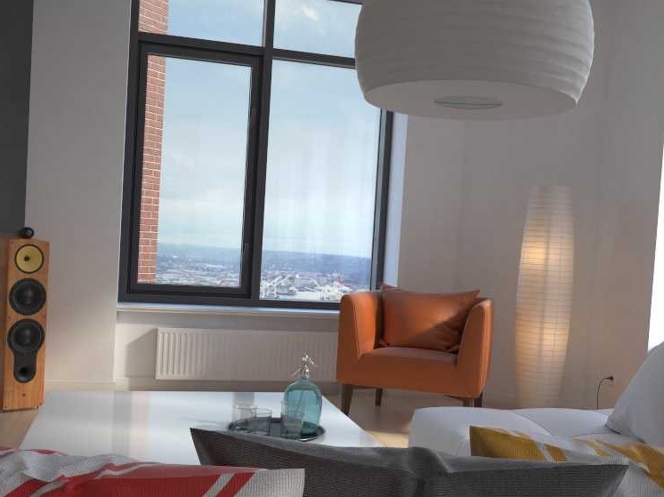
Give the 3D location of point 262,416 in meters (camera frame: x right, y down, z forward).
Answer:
(-0.22, 0.54, 2.50)

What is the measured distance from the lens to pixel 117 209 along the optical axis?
5240 millimetres

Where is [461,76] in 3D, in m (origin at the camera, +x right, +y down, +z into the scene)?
(0.29, -0.38, 1.78)

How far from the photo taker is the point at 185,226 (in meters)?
5.81

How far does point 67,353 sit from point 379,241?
2.39m

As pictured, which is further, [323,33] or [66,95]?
[323,33]

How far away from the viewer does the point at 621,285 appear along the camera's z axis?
16.4 ft

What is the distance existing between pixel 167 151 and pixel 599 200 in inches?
120

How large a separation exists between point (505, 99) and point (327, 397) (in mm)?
3920

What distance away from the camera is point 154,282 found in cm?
576

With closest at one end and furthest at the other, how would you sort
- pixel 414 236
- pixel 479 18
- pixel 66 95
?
pixel 479 18 → pixel 66 95 → pixel 414 236

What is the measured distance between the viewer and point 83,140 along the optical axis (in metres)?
5.18

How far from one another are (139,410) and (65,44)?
3.16 meters

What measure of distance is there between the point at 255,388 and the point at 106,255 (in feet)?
4.57

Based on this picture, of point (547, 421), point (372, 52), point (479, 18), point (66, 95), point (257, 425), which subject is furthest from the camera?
point (66, 95)

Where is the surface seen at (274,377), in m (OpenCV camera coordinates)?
(-0.41, 0.91, 5.55)

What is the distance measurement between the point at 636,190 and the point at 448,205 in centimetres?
138

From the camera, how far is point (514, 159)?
18.5 feet

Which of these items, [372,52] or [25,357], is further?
[25,357]

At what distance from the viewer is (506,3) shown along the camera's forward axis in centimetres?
174

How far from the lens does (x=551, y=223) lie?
498 centimetres

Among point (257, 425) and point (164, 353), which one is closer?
point (257, 425)

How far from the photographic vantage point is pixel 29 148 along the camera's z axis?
201 inches
